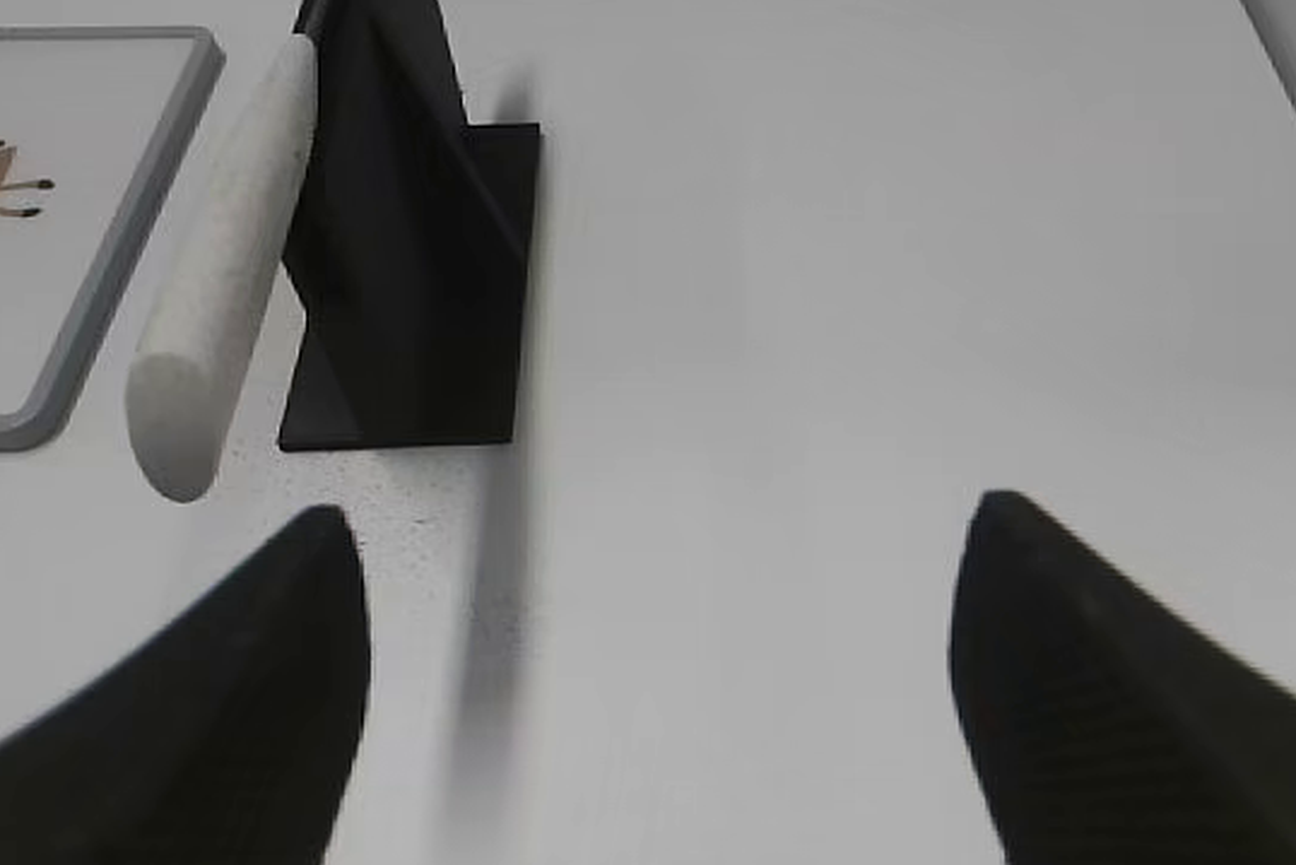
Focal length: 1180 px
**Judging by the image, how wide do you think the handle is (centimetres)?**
About 2.1 cm

